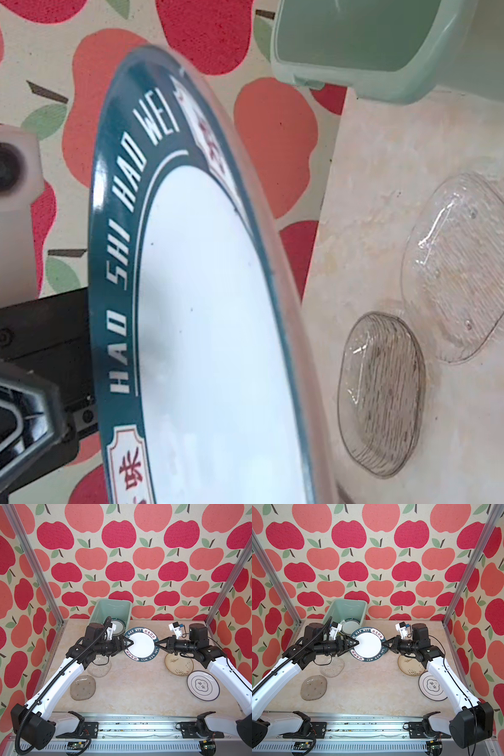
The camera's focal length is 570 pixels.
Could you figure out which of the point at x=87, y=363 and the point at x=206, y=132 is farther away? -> point at x=87, y=363
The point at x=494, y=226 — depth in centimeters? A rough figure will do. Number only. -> 45
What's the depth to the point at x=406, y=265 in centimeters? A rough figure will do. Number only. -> 56
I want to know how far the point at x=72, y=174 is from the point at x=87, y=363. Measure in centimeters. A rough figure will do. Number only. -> 49
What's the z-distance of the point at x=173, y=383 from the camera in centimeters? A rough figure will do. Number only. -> 19
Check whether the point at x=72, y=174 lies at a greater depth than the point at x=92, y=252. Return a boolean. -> true
